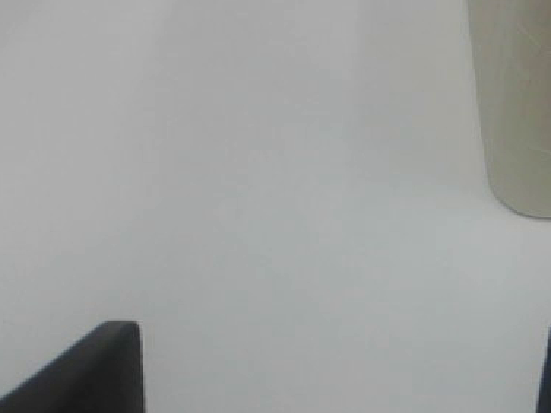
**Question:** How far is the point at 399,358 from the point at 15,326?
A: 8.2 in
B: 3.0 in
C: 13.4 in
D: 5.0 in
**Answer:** A

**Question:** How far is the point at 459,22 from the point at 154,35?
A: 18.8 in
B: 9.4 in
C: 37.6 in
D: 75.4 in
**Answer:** B

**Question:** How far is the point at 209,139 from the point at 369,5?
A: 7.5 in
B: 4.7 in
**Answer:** A

